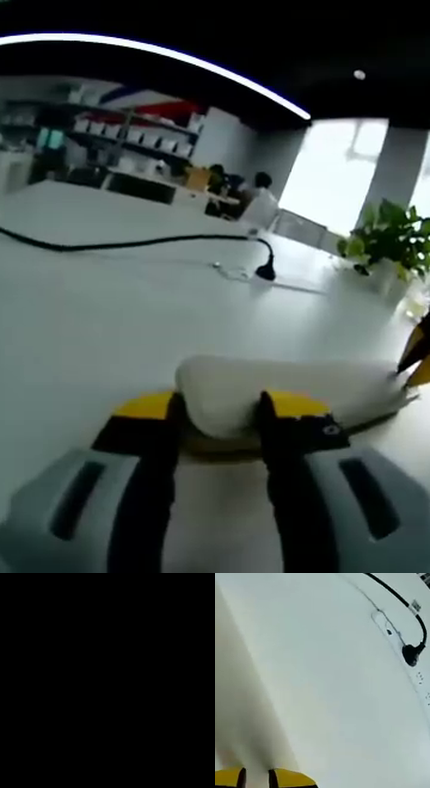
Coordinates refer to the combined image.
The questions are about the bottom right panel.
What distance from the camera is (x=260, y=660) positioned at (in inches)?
6.53

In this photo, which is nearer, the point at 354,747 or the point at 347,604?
the point at 354,747

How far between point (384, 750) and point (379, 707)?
54mm

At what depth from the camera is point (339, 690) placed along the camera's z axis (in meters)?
0.20

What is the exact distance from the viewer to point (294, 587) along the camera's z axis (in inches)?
8.75

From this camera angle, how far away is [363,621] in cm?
25.5

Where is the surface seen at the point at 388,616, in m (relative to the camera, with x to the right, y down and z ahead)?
(0.131, -0.113, 0.294)

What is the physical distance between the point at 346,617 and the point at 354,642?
0.04m

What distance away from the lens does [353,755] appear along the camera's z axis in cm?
18.0

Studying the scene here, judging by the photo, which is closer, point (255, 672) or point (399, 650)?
point (255, 672)

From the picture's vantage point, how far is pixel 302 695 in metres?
0.17

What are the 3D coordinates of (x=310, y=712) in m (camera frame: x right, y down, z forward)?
(-0.012, 0.032, 0.172)

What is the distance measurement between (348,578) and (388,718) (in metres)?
0.25

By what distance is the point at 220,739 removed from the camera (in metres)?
0.10

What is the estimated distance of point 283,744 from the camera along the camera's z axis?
12.1 cm

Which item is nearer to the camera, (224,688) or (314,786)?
(314,786)
